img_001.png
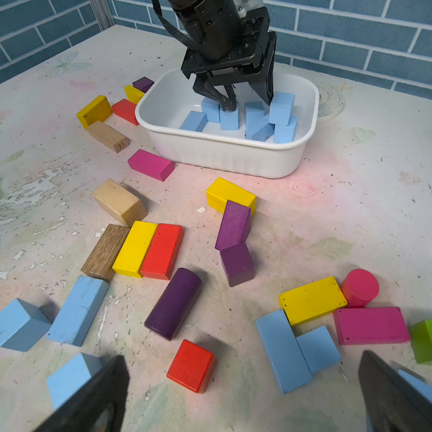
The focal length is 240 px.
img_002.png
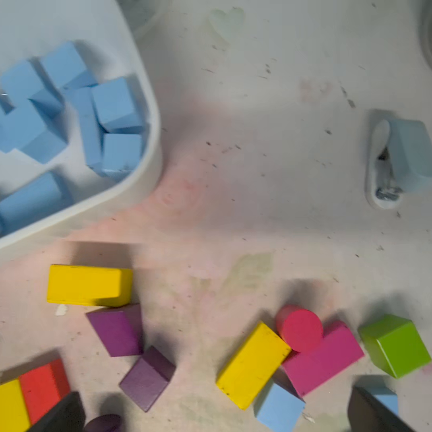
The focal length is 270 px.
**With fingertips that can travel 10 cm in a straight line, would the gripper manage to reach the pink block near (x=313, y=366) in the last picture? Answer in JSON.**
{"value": false}

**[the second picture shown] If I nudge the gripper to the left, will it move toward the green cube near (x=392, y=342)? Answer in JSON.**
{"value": false}

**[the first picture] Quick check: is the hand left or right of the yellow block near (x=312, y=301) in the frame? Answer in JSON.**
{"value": "left"}

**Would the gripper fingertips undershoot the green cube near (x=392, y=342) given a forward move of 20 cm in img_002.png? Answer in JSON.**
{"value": false}

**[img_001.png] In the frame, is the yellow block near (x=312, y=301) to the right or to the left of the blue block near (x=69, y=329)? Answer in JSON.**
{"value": "right"}

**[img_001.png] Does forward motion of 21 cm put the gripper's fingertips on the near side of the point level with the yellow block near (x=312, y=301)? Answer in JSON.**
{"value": false}

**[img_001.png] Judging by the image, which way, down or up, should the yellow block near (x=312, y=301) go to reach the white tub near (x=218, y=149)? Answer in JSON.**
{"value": "up"}

